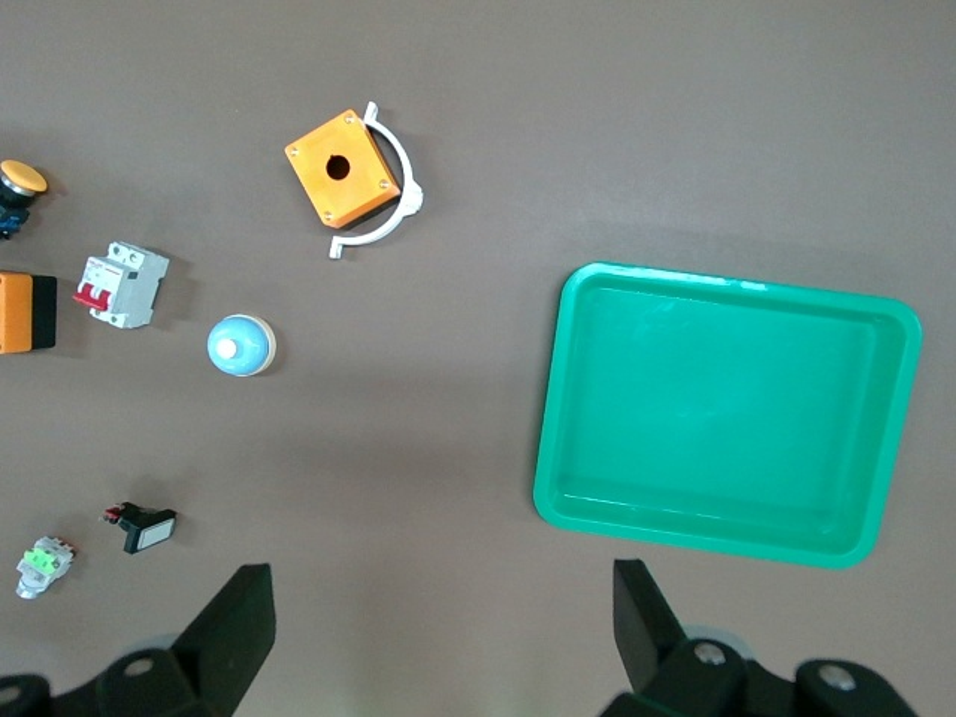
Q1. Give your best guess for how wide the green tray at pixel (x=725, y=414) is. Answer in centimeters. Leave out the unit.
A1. 33.3

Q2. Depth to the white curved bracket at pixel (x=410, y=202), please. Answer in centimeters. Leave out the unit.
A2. 55.7

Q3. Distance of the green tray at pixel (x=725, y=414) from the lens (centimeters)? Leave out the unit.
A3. 57.5

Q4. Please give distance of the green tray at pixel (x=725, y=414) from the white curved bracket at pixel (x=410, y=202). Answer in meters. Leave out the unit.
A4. 0.375

